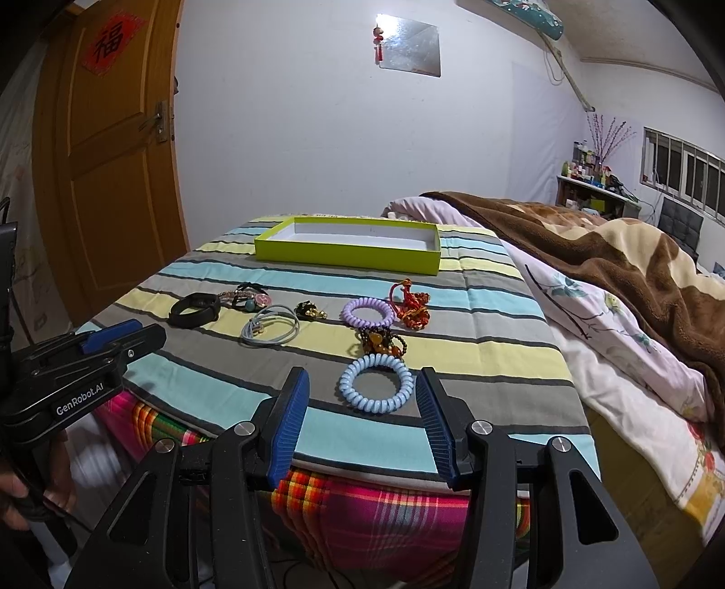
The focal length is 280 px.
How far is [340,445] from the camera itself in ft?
0.508

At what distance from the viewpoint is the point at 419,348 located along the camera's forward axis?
24.4 cm

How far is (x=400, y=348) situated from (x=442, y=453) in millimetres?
170

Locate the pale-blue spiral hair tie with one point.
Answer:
(376, 383)

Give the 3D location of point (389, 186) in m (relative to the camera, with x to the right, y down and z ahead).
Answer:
(0.156, -0.623, 1.524)

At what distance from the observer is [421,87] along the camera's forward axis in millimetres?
1266

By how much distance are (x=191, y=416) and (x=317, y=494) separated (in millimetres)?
107

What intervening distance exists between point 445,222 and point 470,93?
1.330m

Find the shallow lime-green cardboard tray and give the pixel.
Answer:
(346, 257)

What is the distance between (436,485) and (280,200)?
4.880 feet

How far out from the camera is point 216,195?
1.274 meters

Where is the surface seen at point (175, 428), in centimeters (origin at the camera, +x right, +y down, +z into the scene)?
(-13.6, 9.5, 15.2)

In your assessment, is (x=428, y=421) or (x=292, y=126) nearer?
(x=428, y=421)

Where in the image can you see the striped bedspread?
(476, 317)

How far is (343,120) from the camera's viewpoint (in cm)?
127.6

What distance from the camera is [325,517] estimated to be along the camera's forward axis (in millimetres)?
118

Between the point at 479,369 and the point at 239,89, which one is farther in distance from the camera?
the point at 239,89

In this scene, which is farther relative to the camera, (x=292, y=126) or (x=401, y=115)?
(x=401, y=115)

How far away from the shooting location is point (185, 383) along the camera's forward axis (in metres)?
0.190

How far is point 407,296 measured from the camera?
0.300m
